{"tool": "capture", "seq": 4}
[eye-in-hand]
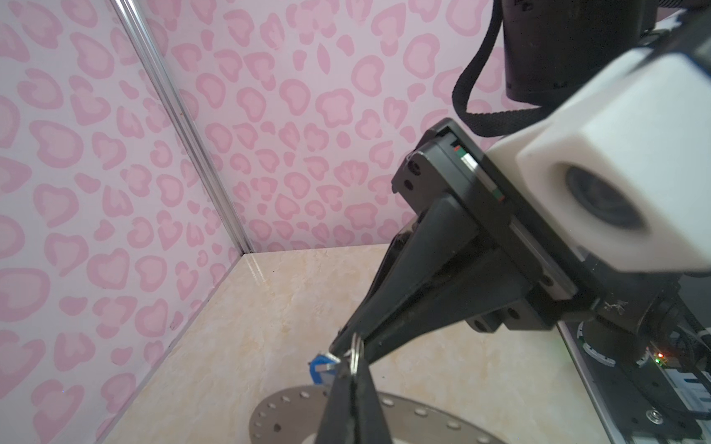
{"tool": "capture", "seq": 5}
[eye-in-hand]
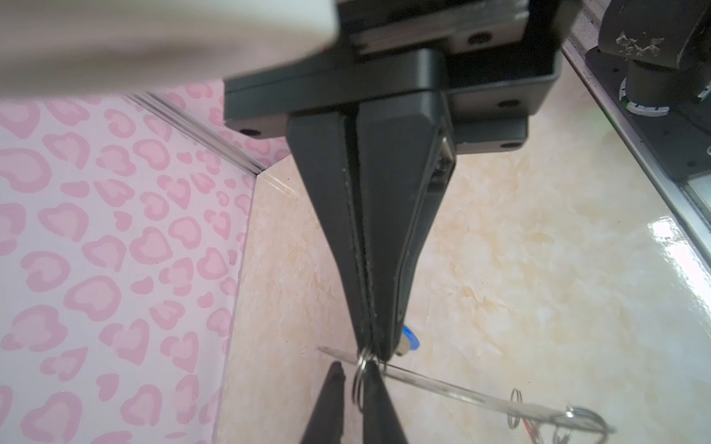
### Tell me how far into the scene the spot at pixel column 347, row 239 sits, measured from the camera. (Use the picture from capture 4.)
79.0 centimeters

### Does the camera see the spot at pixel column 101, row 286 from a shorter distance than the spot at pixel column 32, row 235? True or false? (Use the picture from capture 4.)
false

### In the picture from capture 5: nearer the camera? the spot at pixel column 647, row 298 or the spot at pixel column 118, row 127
the spot at pixel column 647, row 298

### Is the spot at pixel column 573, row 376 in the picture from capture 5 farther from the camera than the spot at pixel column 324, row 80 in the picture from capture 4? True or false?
false

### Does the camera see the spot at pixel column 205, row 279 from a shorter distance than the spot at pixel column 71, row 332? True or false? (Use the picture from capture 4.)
false

